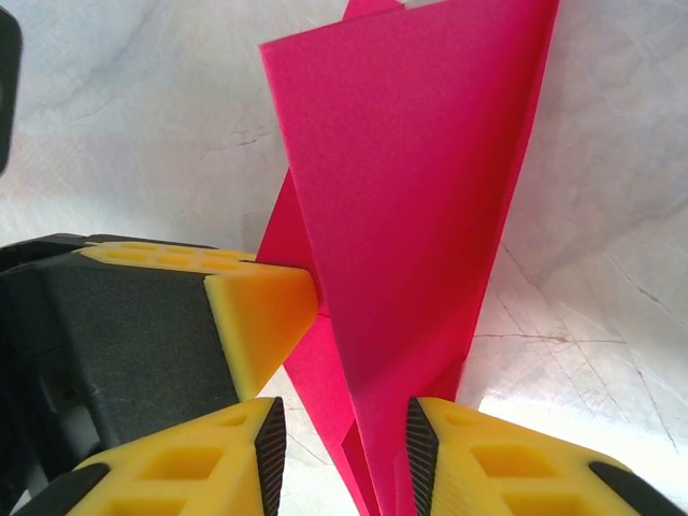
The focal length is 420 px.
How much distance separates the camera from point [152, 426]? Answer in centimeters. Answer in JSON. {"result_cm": 10.2}
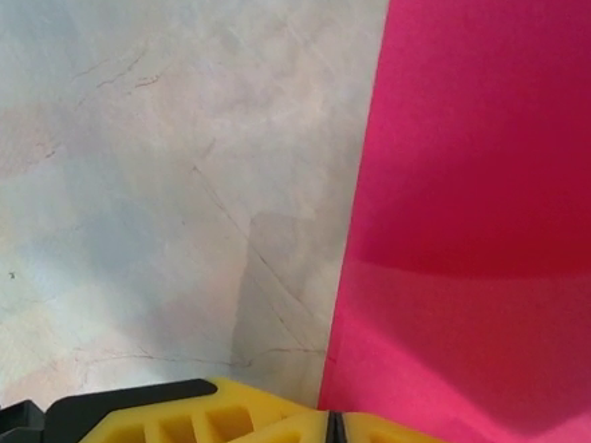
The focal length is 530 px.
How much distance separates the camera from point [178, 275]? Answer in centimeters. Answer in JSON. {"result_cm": 16.1}
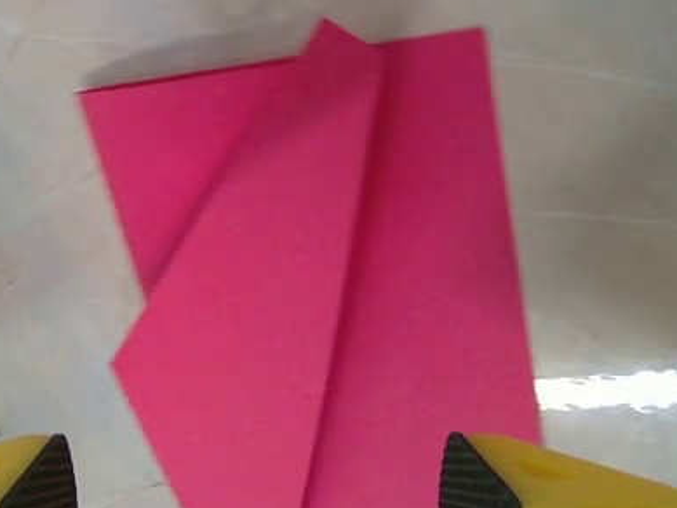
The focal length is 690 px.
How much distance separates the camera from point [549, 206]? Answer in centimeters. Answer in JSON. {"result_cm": 10.3}
